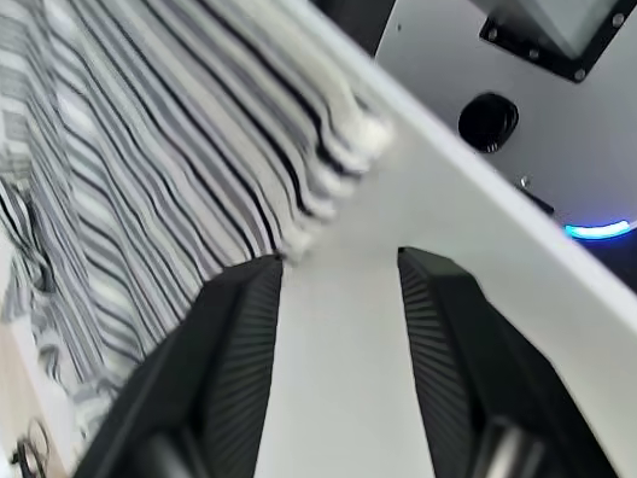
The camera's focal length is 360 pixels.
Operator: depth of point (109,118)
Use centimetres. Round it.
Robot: 18 cm
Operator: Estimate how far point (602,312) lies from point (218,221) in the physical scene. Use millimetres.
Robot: 111 mm
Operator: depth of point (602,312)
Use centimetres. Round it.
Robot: 7 cm
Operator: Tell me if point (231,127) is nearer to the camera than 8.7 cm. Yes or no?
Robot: no
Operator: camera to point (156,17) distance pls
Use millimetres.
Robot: 134 mm
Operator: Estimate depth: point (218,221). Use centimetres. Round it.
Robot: 13 cm
